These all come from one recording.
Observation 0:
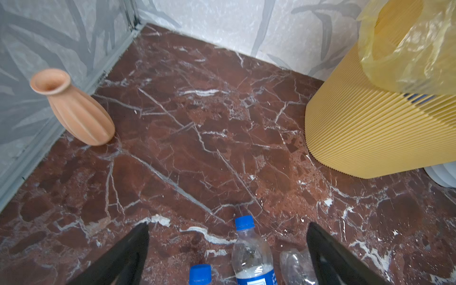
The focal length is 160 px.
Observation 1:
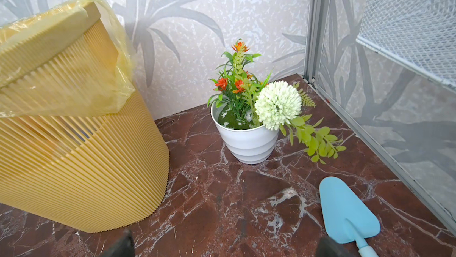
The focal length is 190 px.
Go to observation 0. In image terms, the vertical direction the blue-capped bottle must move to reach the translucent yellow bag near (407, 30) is up.
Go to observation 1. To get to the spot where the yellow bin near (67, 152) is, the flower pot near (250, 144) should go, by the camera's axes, 9.0 inches left, 0.2 inches down and 4.2 inches back.
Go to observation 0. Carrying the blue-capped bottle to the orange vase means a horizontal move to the left in the frame.
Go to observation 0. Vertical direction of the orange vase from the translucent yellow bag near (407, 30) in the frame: down
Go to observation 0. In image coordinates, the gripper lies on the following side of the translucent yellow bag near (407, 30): left.
